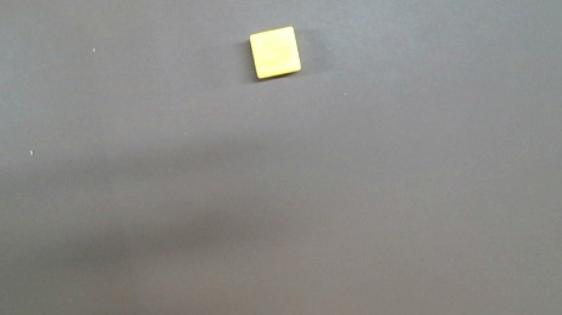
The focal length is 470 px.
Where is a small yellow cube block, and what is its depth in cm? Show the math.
Location: (276, 52)
Edges: (254, 57), (297, 48)
Size in the image = sqrt((297 - 254)^2 + (57 - 48)^2) = 44 px
Physical size ≈ 4.9 cm
Depth = focal length * physical size / size in the image = 470 * 4.9 / 44 = 52.3 cm
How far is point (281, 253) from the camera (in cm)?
61.7
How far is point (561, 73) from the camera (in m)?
0.57
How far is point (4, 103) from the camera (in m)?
0.58
